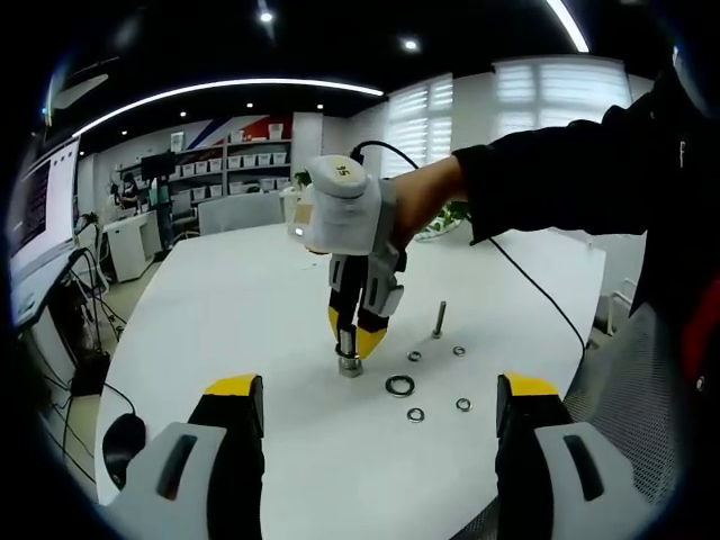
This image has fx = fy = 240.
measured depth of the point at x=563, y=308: 0.43 m.
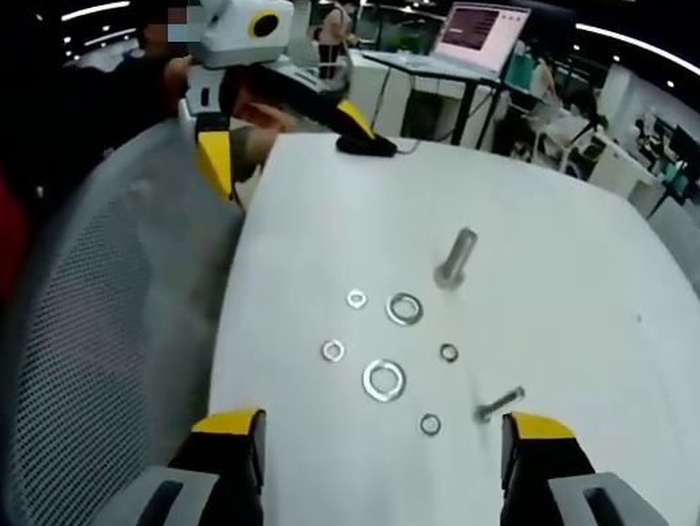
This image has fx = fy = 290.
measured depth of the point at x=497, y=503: 0.14 m.
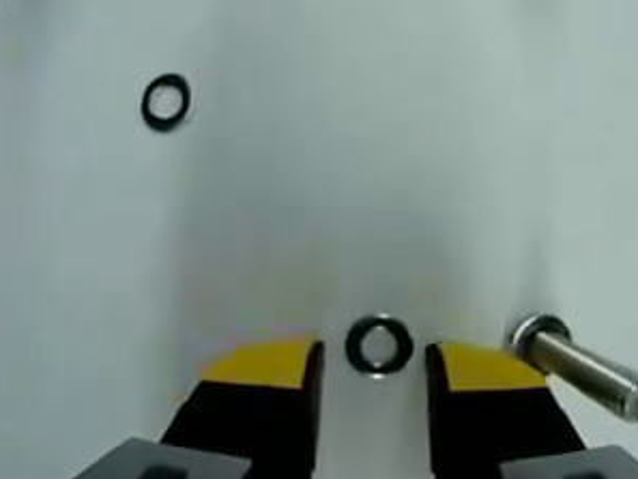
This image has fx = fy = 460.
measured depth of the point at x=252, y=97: 0.13 m.
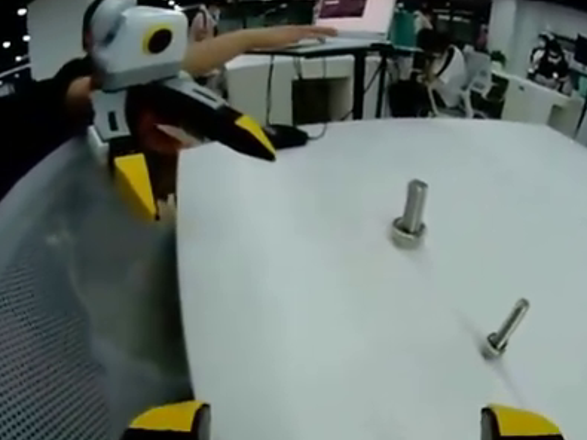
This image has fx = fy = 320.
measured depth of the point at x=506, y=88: 2.74 m.
